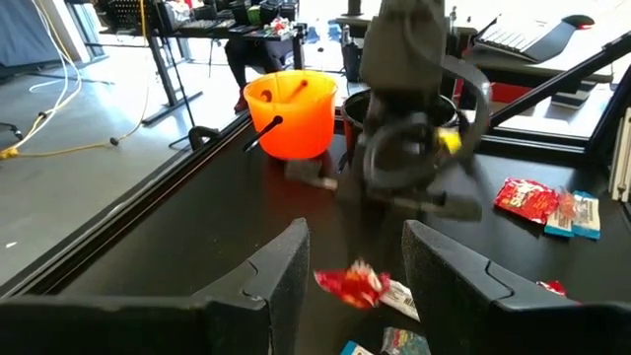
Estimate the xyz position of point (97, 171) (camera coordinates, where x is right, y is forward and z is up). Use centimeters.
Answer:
(-157.3, 225.1, 6.8)

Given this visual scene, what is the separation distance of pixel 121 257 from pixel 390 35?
1.518 feet

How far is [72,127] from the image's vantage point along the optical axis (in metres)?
2.81

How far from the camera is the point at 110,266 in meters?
0.45

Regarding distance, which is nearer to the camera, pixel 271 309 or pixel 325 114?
pixel 271 309

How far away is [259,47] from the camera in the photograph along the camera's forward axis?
2473 mm

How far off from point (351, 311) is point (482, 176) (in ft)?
1.18

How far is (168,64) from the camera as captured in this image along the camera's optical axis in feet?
9.71

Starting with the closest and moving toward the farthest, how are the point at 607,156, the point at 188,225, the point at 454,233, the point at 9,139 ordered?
1. the point at 454,233
2. the point at 188,225
3. the point at 607,156
4. the point at 9,139

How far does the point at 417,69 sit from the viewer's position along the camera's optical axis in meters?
0.23

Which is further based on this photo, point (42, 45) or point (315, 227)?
point (42, 45)

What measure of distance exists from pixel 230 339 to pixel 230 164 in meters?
0.62

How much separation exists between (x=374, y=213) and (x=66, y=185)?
2417 mm

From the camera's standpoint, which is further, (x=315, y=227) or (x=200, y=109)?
(x=200, y=109)

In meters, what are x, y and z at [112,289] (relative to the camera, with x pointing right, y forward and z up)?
(-0.271, 0.417, -0.143)

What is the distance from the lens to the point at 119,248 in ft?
1.55

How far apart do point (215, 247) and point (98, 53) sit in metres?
4.50

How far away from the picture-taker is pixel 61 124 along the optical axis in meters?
2.88

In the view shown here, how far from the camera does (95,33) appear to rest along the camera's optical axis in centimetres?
372.5

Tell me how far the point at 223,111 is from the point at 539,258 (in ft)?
9.08

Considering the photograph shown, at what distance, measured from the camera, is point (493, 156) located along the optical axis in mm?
616

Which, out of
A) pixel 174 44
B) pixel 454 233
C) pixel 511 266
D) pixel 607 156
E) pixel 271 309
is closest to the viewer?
pixel 271 309

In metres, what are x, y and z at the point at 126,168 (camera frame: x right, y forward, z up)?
(-1.359, 2.250, 0.089)
